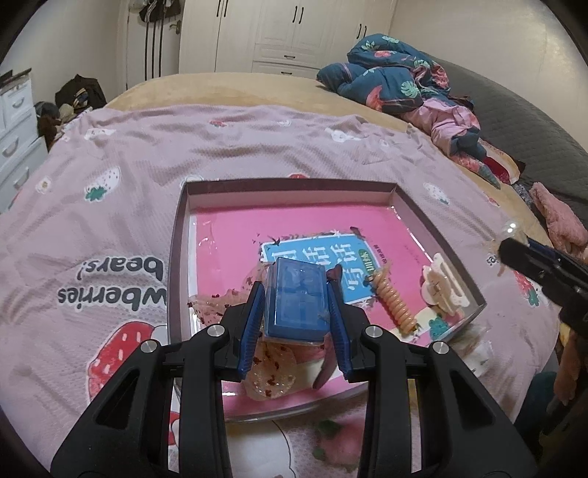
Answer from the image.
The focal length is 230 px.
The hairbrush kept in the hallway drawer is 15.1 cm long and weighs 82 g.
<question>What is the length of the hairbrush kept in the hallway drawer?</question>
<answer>15.1 cm</answer>
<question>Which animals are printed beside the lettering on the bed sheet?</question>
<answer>None; the printed pictures are strawberries.</answer>
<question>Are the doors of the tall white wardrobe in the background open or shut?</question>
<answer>The visible wardrobe doors are shut.</answer>
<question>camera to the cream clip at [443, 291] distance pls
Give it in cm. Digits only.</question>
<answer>20.2</answer>
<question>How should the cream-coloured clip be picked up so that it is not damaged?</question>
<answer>Grip it gently, without twisting.</answer>
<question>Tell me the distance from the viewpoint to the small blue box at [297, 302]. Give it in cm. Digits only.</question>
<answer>10.5</answer>
